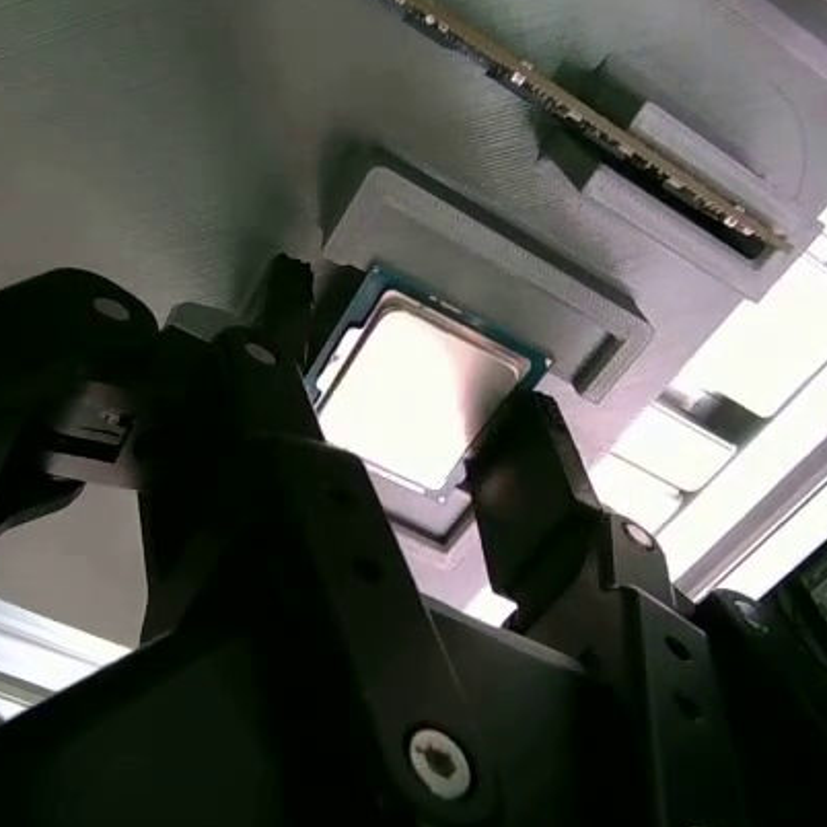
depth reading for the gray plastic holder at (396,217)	13.3 centimetres
